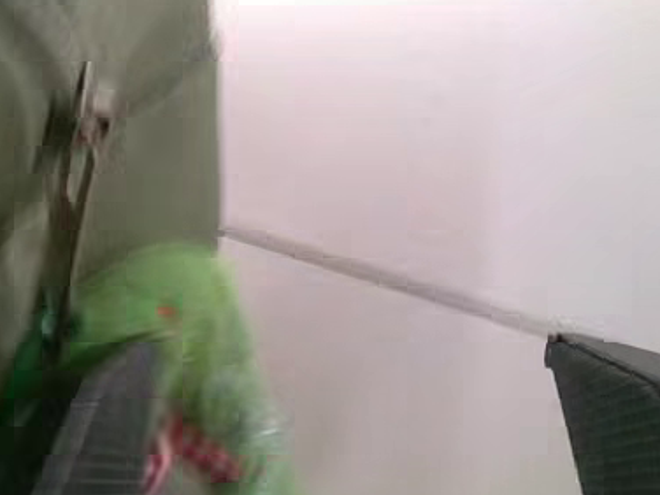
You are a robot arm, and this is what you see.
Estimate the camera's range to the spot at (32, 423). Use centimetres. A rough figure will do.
7cm
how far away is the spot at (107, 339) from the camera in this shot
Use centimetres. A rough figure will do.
11cm
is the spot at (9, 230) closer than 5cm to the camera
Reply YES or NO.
NO
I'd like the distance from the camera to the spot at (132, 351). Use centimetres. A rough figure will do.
8cm
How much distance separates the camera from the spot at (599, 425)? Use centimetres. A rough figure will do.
9cm
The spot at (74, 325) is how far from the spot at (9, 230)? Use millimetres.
19mm
